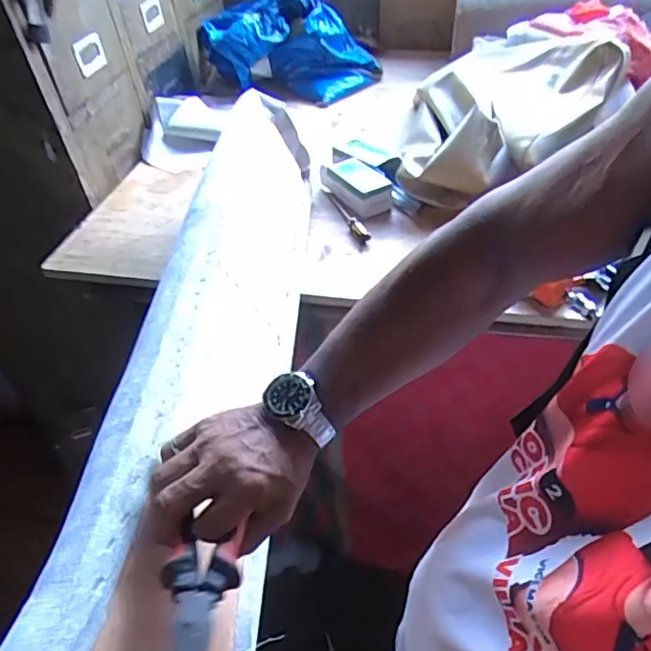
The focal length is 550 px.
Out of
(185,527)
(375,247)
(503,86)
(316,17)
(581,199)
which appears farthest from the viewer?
(316,17)

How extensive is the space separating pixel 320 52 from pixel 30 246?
2.630ft

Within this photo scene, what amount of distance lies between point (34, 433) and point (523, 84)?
145.2 centimetres

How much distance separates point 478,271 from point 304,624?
1045 millimetres

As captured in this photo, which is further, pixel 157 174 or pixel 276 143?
pixel 157 174

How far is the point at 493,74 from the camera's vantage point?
3.653ft

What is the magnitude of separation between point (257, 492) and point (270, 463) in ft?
0.075

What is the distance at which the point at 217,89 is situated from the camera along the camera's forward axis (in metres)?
1.513

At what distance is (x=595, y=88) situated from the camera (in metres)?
0.933

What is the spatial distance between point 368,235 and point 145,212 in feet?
1.376

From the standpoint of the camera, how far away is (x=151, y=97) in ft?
4.061

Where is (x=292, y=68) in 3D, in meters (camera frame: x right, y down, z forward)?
(-0.076, -0.610, 1.350)

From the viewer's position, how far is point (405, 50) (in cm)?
154.4

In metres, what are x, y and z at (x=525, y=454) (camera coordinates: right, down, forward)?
(0.125, 0.081, 0.338)

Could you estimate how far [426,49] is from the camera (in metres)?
1.564

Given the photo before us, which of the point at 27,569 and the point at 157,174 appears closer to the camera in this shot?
the point at 157,174

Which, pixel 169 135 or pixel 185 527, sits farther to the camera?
pixel 169 135

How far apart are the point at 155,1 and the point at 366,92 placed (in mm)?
520

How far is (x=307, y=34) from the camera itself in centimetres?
137.1

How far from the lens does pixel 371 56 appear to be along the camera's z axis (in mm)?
1470

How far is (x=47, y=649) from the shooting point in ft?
1.032

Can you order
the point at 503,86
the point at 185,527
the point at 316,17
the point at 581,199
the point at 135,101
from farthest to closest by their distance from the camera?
1. the point at 316,17
2. the point at 135,101
3. the point at 503,86
4. the point at 185,527
5. the point at 581,199

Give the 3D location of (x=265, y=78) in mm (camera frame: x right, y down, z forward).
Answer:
(-156, -644, 1482)
